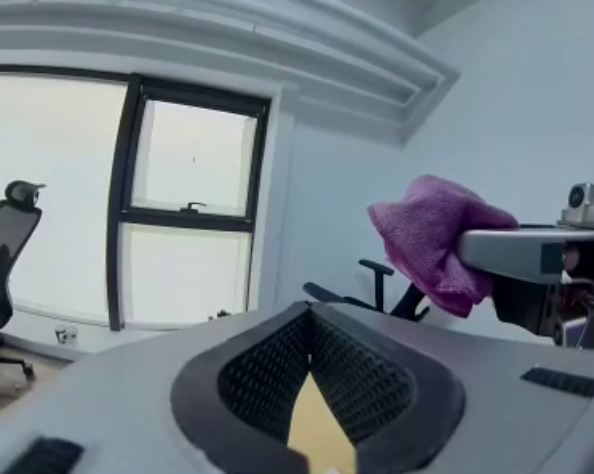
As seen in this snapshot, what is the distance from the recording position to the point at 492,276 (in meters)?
0.130

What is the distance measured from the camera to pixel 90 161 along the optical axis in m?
1.249

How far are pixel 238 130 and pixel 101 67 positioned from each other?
1.010 meters

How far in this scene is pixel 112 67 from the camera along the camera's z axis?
3.434ft

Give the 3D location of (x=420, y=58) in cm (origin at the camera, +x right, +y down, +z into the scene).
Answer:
(71.3, -99.1, 102.9)

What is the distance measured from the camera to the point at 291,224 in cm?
146.0

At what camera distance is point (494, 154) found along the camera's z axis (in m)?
1.041

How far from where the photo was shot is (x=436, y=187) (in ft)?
0.470

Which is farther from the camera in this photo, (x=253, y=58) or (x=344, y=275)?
(x=344, y=275)

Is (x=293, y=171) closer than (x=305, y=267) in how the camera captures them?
Yes

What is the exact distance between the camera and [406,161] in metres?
1.652

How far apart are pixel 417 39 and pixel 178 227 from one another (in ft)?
7.590

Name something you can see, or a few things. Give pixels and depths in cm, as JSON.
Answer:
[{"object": "cloth", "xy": [435, 235], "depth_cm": 13.2}]

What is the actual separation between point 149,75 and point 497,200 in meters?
2.197

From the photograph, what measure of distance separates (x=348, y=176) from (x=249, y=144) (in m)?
0.716

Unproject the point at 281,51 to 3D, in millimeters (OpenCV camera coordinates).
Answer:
(-106, -1123, 1200)

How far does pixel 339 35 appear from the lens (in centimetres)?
99.1
